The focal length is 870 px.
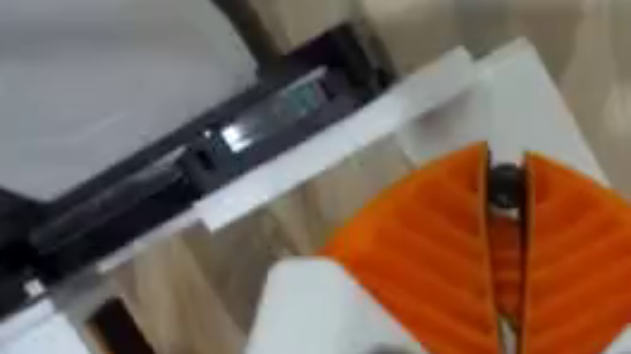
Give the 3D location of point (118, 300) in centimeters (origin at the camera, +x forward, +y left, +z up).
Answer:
(25.4, 5.2, -3.3)

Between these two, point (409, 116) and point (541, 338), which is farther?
point (409, 116)

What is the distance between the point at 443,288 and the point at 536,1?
0.807 feet

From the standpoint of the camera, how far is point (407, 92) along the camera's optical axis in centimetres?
19.8

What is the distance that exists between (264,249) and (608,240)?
27.2cm

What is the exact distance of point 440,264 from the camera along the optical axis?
164mm

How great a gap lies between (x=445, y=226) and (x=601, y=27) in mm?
236

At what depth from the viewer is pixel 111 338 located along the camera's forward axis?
244mm

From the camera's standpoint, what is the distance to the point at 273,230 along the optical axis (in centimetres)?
41.8

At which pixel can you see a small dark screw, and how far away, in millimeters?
[503, 185], 179 millimeters

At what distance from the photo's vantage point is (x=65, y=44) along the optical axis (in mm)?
169

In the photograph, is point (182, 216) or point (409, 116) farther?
point (182, 216)

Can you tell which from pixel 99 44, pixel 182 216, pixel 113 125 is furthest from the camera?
pixel 182 216

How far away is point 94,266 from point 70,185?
0.130 ft

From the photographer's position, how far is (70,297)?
0.240 metres

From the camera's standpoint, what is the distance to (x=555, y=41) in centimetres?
37.5

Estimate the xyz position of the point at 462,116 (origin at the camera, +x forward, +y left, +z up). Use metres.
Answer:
(0.205, -0.035, 0.014)

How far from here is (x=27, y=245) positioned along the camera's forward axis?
8.83 inches
